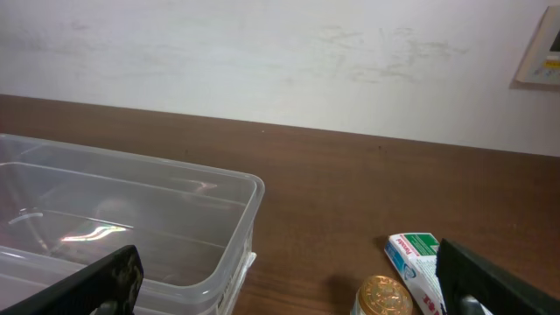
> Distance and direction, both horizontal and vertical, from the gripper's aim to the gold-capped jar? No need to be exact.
8 centimeters to the right; 12 centimeters down.
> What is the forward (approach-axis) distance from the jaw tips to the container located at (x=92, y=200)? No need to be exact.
Around 21 centimeters.
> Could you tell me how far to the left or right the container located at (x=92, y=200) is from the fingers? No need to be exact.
22 centimeters to the left.
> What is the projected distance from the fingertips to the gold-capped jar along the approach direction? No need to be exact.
Around 8 centimeters.
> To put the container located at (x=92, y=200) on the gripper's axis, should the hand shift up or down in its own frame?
Down.
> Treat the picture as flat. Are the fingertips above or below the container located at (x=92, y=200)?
Below.
